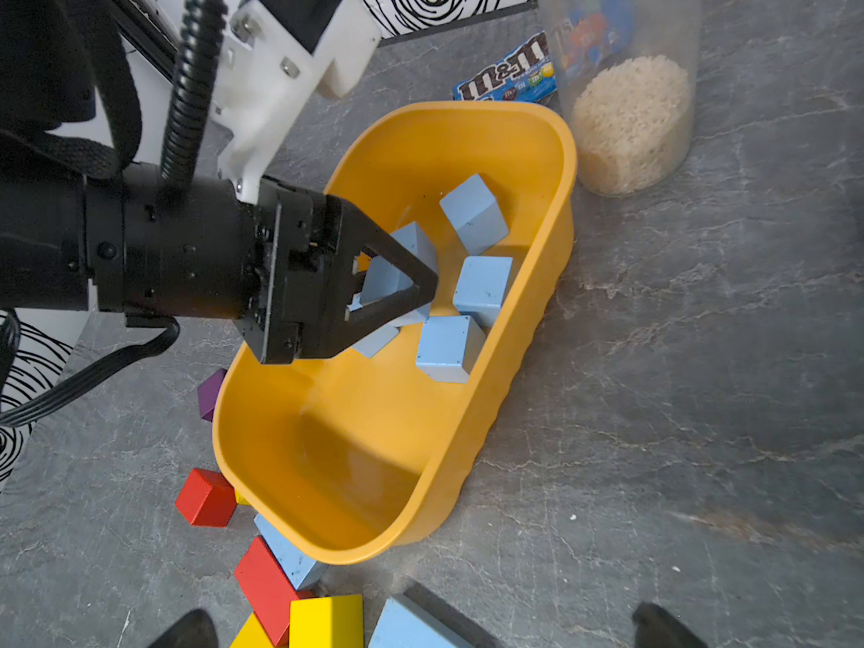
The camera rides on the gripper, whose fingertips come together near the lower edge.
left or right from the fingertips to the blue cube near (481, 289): Right
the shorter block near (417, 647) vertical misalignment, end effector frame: Down 12.1 centimetres
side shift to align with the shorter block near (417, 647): Left 0.4 centimetres
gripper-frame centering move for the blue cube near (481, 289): Right 3.1 centimetres, up 2.2 centimetres
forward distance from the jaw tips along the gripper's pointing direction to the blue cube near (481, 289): 17.8 centimetres
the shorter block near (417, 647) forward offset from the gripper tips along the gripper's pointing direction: 7.6 centimetres
